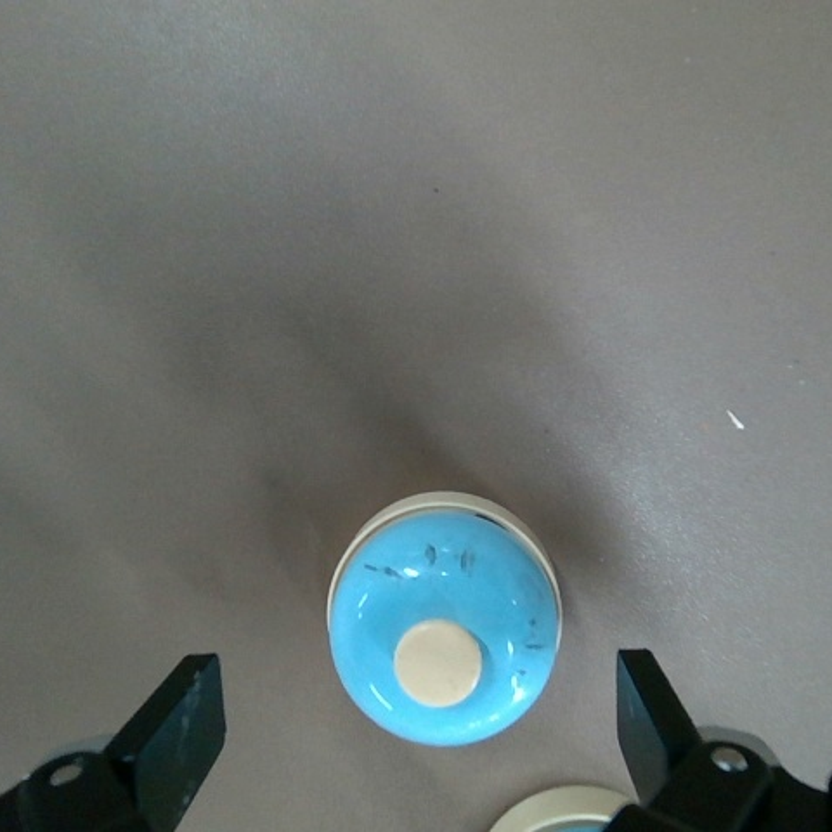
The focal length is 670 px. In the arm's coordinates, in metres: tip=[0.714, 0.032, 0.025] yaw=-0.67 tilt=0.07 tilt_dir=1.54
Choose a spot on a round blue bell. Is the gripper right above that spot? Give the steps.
Round blue bell: at (446, 619)
Spot straight below the gripper: (419, 662)
Error right in the image: about 0.008 m
Error up in the image: about 0.014 m
Image right, in the arm's axes = (cos(yaw), sin(yaw)) = (cos(-0.67), sin(-0.67)) = (0.784, -0.621)
Image up, in the arm's axes = (-sin(yaw), cos(yaw)) = (0.621, 0.784)
Move = error right * image right + error up * image up = 0.008 * (0.784, -0.621) + 0.014 * (0.621, 0.784) = (0.015, 0.006) m
Target = tip + move = (0.714, 0.032) + (0.015, 0.006) = (0.729, 0.038) m
Distance to move = sqrt(0.015^2 + 0.006^2) = 0.016 m
Lined up (within 0.02 m)? 0.016 < 0.02, so yes
